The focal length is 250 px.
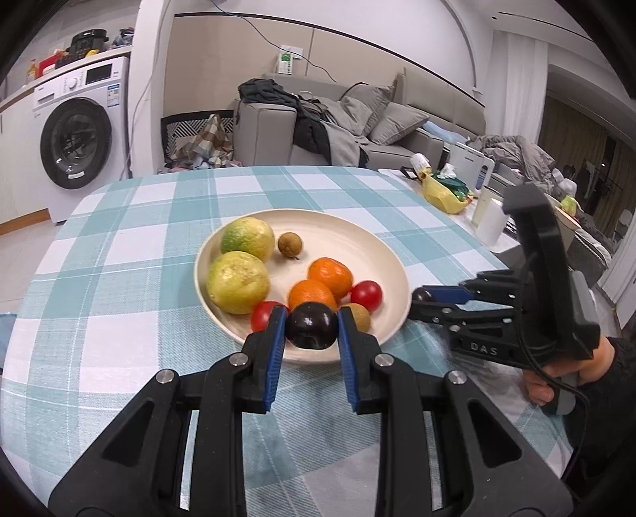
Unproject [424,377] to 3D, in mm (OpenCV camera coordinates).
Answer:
(40, 45, 71)

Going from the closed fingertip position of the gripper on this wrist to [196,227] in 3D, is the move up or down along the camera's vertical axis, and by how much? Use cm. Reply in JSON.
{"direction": "up", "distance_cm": 6.4}

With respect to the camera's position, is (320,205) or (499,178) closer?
(320,205)

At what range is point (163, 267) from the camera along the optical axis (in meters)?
0.24

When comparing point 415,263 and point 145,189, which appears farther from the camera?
point 145,189

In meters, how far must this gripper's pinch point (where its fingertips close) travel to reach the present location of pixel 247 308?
0.07

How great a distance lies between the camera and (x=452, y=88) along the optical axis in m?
2.19

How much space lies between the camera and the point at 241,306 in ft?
0.59

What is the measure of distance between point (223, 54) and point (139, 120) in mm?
1099

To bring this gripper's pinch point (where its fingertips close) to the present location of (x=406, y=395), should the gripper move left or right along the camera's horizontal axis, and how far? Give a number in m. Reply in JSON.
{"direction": "right", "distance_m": 0.028}

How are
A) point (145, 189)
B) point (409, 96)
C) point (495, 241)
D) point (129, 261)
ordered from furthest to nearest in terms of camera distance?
point (409, 96), point (495, 241), point (145, 189), point (129, 261)

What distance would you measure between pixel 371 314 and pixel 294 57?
8.097ft

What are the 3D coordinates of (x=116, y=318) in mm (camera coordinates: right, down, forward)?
(-183, 65, 168)

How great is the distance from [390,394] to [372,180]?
0.56 meters

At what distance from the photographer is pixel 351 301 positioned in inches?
8.38

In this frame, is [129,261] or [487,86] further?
[487,86]

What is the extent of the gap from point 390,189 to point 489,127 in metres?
3.60

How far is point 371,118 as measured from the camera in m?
1.70

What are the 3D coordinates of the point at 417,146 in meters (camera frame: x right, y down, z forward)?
(0.852, -0.829, 1.709)

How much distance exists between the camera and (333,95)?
200.1 cm

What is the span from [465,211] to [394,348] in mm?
837

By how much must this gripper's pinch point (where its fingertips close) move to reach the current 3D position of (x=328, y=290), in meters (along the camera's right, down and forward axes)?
(0.013, -0.003, 0.054)

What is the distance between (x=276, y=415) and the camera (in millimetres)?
137

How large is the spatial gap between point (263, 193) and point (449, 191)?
0.64 meters

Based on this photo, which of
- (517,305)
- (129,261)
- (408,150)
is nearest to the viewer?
(517,305)

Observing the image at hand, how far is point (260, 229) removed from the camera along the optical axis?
233mm

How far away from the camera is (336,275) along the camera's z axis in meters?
0.21
